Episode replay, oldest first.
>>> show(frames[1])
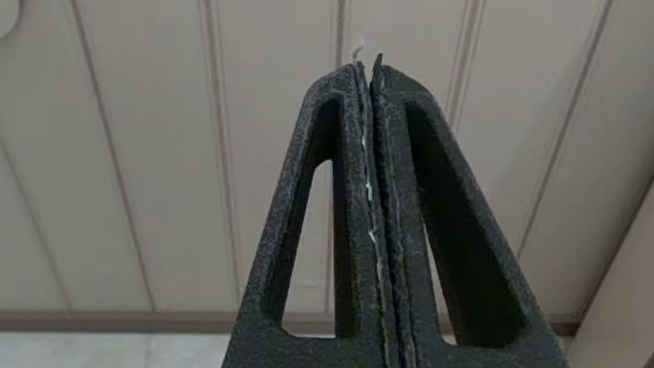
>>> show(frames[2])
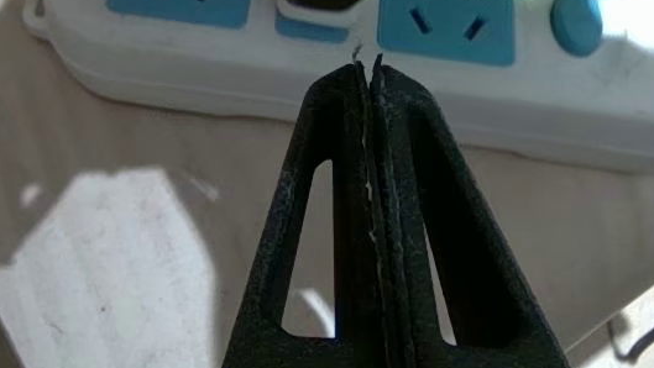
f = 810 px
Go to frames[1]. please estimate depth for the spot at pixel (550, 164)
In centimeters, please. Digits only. 94.1
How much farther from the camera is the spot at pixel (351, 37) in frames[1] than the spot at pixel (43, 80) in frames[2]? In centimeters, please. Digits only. 54.6
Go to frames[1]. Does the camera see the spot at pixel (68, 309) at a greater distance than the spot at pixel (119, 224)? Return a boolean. true
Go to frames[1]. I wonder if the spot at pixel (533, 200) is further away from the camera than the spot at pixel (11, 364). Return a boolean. false
